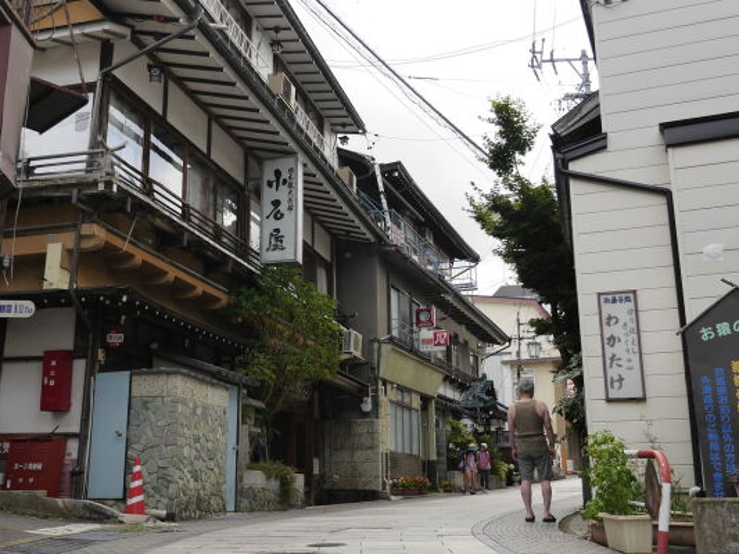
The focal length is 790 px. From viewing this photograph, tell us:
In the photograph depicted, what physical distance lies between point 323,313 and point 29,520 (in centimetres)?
846

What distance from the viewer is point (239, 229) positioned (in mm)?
18673

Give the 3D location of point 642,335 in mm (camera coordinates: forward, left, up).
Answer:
(10532, -3594, -776)

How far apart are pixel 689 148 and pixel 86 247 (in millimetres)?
9451

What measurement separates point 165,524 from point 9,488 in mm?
3841

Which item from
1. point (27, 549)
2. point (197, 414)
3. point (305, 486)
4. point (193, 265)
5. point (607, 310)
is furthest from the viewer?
point (305, 486)

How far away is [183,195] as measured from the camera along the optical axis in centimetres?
1625

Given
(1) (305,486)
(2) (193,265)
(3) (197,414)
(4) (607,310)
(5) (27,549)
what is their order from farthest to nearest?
(1) (305,486) > (2) (193,265) > (3) (197,414) > (4) (607,310) > (5) (27,549)

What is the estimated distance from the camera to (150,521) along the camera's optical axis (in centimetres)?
1167

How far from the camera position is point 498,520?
11.9 meters

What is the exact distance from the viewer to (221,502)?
14.0 meters

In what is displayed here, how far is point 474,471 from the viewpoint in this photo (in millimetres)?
29539

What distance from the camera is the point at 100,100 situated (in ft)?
45.5

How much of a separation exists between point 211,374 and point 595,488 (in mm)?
8410

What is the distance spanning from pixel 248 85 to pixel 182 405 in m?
7.20

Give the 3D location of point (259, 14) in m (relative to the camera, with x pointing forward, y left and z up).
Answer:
(20.69, 2.87, 6.89)

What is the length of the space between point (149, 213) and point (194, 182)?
2962 millimetres

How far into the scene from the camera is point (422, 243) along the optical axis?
3094cm

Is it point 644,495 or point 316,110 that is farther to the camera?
point 316,110

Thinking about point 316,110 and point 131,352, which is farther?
point 316,110

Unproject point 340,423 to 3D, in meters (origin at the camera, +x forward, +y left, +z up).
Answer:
(24.41, 0.90, -4.51)

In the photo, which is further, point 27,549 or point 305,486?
point 305,486

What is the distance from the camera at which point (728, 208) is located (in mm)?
10428
